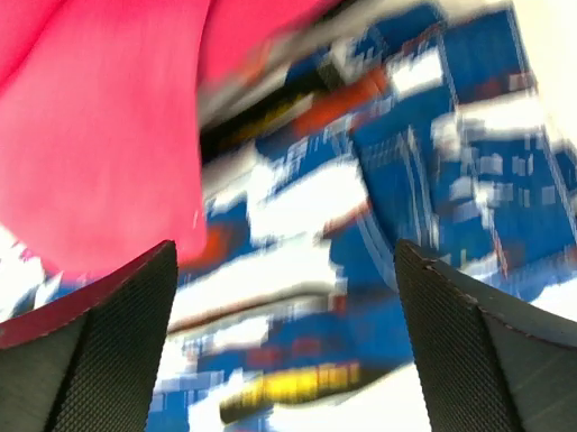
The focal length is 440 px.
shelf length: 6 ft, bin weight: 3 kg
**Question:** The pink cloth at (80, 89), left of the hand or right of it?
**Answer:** That's left.

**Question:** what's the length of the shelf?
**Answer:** 6 ft

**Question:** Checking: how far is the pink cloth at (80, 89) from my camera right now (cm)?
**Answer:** Approximately 15.7 cm.

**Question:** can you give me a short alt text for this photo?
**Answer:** a blurry view of two dark gripper fingers above a bright pink cloth and a blue and white patterned surface.

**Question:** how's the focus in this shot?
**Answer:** pretty blurry, especially the background

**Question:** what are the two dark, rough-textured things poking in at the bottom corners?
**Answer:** they look like the fingers of the gripper.

